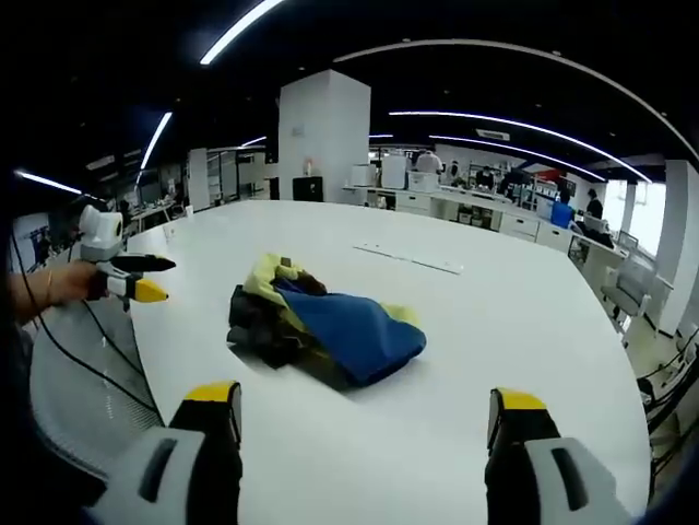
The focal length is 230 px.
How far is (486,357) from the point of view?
274 mm

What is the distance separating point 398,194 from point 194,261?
2.227 metres

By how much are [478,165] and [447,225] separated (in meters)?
5.901

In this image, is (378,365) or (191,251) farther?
(191,251)

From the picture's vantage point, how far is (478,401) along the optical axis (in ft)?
0.691

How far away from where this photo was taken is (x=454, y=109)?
3516 millimetres

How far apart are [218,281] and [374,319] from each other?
384 millimetres

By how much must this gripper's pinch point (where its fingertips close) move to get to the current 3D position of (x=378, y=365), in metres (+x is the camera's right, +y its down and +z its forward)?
(0.007, 0.034, 0.104)

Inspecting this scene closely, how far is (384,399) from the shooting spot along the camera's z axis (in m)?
0.222

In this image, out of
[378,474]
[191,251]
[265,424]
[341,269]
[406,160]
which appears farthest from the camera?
[406,160]

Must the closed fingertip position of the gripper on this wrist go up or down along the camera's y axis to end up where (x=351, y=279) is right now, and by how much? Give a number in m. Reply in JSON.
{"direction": "up", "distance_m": 0.059}

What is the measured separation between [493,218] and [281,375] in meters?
5.065

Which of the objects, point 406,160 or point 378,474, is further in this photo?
point 406,160

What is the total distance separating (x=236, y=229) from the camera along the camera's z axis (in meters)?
0.859

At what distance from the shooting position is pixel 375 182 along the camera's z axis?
2.675 meters

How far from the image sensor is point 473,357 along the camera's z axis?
10.85 inches

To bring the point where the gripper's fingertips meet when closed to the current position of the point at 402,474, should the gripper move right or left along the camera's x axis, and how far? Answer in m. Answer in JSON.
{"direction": "right", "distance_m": 0.024}

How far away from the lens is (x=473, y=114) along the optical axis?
3.395 m

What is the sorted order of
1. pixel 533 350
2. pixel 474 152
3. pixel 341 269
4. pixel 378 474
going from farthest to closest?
pixel 474 152, pixel 341 269, pixel 533 350, pixel 378 474

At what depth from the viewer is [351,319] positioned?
0.838 feet

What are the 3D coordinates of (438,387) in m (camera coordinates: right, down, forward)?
(0.088, 0.122, 0.234)

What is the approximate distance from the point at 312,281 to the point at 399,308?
0.131 metres

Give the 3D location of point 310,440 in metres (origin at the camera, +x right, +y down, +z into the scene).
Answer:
(-0.047, 0.148, 0.175)

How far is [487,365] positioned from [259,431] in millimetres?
282

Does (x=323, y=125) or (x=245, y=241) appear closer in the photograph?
(x=245, y=241)

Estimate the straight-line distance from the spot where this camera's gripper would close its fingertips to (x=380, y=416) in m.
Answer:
0.111

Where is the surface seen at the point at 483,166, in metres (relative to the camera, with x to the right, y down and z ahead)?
(3.332, -3.127, 5.113)
